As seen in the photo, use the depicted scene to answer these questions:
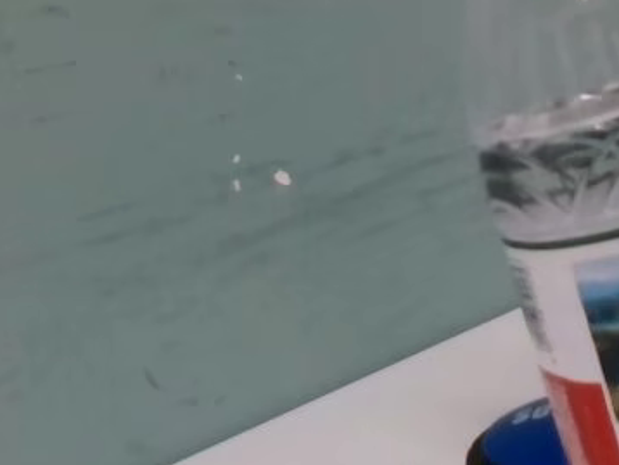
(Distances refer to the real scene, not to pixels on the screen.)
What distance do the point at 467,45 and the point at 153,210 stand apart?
30.4 centimetres

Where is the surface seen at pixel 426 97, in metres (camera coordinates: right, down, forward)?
(0.066, -0.076, 0.601)

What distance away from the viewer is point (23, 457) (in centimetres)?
51.8

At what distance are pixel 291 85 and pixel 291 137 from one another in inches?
1.08

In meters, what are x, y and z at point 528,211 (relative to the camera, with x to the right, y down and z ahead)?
(0.052, -0.005, 0.252)

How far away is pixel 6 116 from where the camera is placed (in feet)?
1.666

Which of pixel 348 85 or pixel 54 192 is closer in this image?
pixel 54 192

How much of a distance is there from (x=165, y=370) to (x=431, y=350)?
15.8 cm

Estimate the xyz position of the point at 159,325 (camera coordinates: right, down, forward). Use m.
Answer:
(-0.079, 0.049, 0.544)

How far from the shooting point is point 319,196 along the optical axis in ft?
1.894

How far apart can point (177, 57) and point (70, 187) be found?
87 mm

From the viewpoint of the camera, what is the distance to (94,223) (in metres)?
0.528

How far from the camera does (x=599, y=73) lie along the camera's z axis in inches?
9.38

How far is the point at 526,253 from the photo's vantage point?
0.842 feet

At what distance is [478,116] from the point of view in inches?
10.25

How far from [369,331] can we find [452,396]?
83mm

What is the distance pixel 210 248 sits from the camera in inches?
21.78

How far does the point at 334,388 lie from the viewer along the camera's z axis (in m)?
0.586

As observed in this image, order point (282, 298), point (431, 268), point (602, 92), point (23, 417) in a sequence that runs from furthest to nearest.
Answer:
point (431, 268) > point (282, 298) > point (23, 417) > point (602, 92)

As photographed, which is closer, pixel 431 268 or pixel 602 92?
pixel 602 92

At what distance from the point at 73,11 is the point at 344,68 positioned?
0.491 ft

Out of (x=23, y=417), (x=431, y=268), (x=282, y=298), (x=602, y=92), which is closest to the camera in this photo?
(x=602, y=92)

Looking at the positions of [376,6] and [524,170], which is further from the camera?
[376,6]
